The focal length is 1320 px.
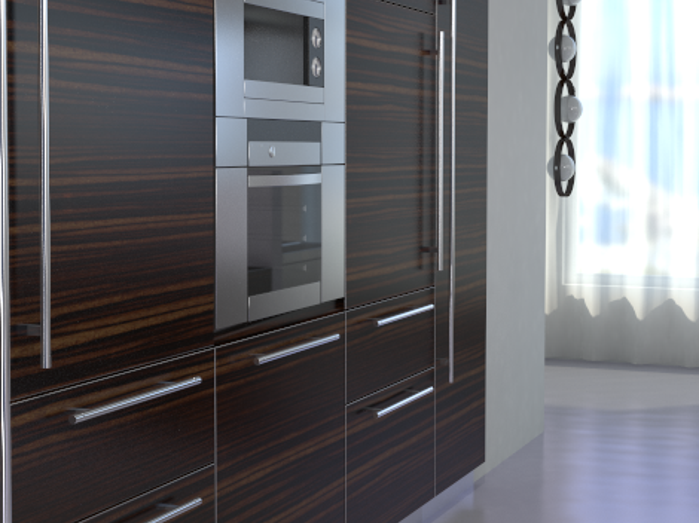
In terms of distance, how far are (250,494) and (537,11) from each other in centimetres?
335

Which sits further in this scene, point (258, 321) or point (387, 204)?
point (387, 204)

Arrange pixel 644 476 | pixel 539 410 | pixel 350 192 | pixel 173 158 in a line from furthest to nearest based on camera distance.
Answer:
1. pixel 539 410
2. pixel 644 476
3. pixel 350 192
4. pixel 173 158

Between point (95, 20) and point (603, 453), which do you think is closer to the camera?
point (95, 20)

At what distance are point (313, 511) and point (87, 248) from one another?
4.64ft

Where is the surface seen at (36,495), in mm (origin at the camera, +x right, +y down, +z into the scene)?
(-639, 481, 2825)

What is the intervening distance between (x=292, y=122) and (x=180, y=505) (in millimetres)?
1150

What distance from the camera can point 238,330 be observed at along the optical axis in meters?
3.61

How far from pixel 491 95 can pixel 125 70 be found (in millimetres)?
2822

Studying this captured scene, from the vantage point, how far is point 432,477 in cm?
495

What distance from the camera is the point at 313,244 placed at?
396 centimetres

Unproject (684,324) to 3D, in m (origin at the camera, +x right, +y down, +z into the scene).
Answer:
(2.15, 0.41, 8.30)

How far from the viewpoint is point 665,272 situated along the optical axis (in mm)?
8364

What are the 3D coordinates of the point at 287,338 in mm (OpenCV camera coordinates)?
(-173, 218, 3828)

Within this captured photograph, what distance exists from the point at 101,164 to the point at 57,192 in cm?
17

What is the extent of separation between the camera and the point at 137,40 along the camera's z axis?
10.1 feet

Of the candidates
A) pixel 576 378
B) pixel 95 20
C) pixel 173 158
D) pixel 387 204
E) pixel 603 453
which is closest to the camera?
pixel 95 20

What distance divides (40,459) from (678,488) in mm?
3322

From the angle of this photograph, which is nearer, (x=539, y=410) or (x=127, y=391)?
(x=127, y=391)

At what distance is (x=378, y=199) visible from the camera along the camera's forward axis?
439 centimetres

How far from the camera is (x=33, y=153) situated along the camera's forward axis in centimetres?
276

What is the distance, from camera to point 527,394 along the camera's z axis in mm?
6263

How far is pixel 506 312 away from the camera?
5.92 metres
